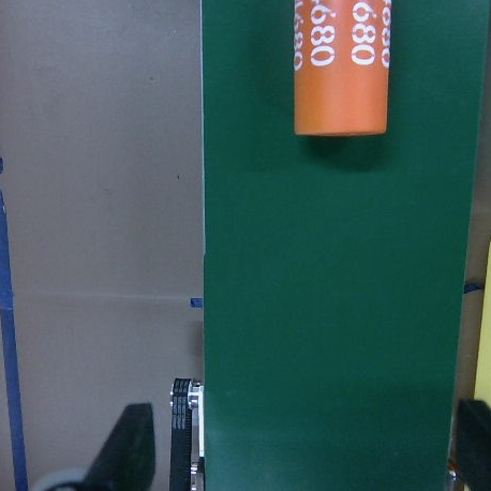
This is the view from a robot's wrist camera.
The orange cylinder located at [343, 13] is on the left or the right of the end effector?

Right

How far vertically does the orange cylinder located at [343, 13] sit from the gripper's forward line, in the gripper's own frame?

Up 15.0 cm

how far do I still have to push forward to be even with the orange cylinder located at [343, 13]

Around 7.1 cm

